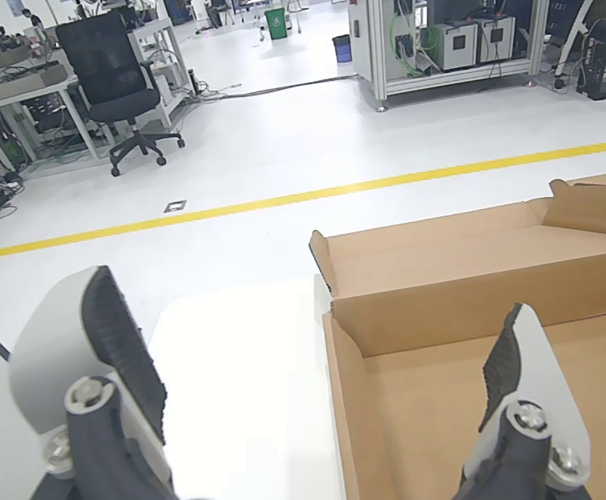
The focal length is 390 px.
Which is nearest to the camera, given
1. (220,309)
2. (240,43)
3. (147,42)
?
(220,309)

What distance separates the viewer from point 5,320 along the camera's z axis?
1.795 metres

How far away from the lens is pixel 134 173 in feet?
9.827

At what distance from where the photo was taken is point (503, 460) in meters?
0.070

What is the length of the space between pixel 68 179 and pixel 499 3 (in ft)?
12.747

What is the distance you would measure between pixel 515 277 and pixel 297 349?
22.2 centimetres

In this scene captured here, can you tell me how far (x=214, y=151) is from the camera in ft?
9.929

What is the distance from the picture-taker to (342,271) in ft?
1.539

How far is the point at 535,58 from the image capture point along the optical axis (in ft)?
9.611

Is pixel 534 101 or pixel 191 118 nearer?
pixel 534 101

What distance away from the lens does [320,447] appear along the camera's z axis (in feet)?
1.007

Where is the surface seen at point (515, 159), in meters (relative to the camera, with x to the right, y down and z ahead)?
(1.174, -0.503, 2.115)

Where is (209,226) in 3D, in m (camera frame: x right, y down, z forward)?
(-0.511, -0.127, 2.128)

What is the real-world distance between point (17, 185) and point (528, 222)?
3.893 meters

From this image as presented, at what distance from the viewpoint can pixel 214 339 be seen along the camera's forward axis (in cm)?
42.9

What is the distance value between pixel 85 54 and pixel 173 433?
3.334 meters

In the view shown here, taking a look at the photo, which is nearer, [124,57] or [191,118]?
[124,57]

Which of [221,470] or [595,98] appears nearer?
[221,470]

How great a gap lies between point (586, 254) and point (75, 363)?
404mm

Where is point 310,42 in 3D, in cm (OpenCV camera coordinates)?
(9.9, -266.5, 510.9)

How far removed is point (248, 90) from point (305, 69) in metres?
0.714

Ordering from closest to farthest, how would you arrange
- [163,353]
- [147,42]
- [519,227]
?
[163,353] → [519,227] → [147,42]

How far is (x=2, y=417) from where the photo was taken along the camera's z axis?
498 millimetres
